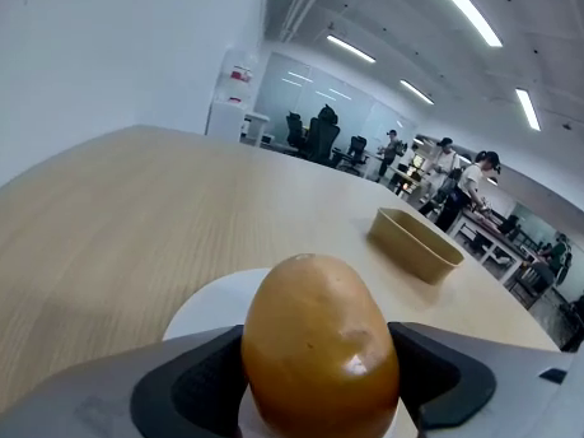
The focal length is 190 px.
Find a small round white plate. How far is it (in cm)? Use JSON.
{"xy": [214, 301], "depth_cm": 10.7}
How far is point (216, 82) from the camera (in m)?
1.148
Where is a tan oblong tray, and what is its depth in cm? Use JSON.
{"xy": [416, 243], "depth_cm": 24.9}
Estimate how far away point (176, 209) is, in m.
0.185
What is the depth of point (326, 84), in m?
3.959
